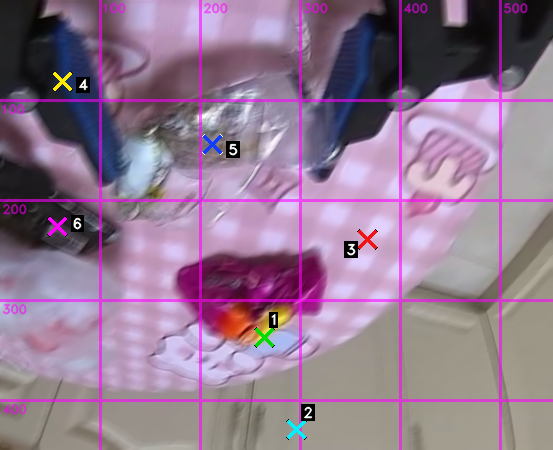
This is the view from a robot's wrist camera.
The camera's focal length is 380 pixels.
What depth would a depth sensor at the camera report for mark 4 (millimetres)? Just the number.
69
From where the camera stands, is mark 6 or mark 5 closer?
mark 5
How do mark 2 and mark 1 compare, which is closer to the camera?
mark 1
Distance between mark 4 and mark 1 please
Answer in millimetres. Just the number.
159
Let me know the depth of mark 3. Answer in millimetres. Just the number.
189
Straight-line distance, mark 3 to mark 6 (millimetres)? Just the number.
158
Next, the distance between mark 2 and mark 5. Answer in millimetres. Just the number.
771
